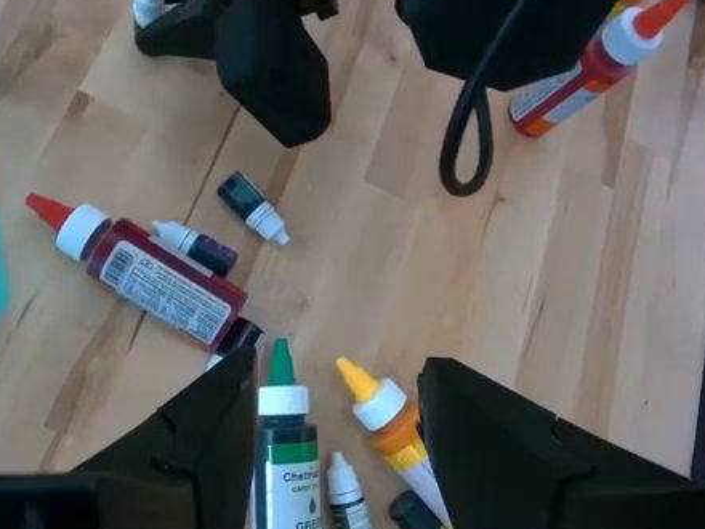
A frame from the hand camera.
Which way the red bottle at pixel (153,276) moves to reach the orange bottle at pixel (383,407), left or right in the image: right.
The red bottle at pixel (153,276) sits, compared with the green-tipped bottle at pixel (287,484), to the left in the photo.
In image terms, the vertical direction the orange bottle at pixel (383,407) must move to reach the red bottle at pixel (153,276) is up.
